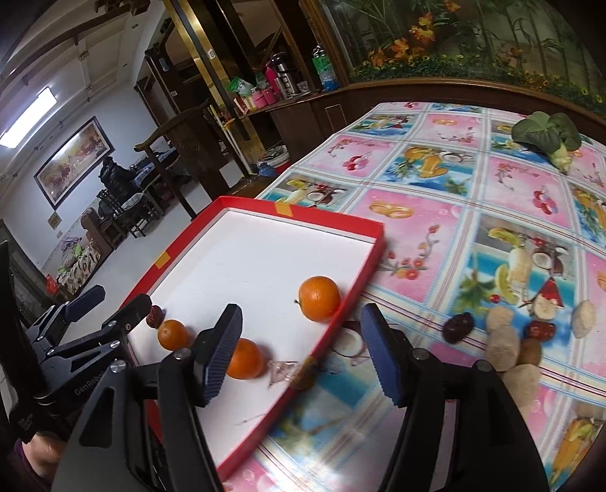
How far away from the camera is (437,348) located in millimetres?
132

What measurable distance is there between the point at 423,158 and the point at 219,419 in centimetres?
39.8

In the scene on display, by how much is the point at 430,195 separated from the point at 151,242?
3136mm

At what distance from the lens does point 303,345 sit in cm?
17.1

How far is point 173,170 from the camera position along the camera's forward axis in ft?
11.47

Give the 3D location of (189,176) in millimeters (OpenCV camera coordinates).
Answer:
(-1957, -1283, 3637)

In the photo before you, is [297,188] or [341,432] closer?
[341,432]

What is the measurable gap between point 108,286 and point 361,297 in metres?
3.39

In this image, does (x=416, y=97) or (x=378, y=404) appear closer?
(x=378, y=404)

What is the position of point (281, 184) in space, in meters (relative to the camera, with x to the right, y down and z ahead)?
(-0.030, -0.105, 0.361)

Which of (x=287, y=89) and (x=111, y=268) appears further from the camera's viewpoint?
(x=111, y=268)

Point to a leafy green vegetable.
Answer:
[545, 133]

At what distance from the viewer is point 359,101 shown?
1.16 m

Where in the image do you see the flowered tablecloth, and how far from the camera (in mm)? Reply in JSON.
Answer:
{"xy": [455, 212], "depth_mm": 206}

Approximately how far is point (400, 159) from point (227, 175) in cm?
302.6

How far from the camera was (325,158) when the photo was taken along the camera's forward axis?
381 millimetres

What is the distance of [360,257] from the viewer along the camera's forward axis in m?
0.21

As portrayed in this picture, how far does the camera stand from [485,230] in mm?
175

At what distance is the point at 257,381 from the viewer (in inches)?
6.28
